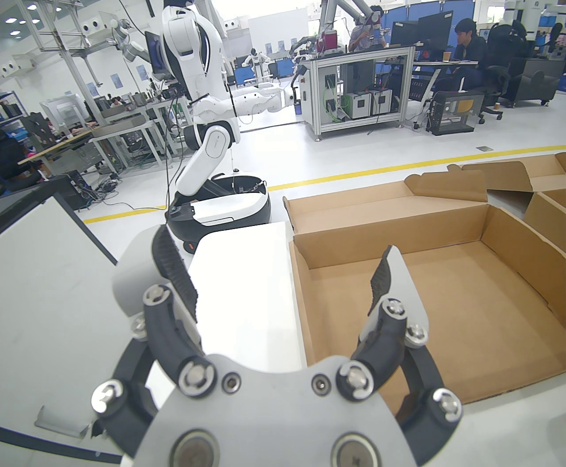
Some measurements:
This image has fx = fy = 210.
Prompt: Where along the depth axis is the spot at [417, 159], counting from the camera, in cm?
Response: About 202.4 cm from the camera.

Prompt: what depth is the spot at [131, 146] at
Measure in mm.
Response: The spot at [131, 146] sits about 3426 mm away.

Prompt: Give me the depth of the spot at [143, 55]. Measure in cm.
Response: Its depth is about 222.7 cm.

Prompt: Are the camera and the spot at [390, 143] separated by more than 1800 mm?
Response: Yes.

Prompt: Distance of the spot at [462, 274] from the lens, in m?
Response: It's 0.293 m away.

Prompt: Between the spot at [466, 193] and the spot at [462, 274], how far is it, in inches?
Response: About 6.0 in, straight-line.

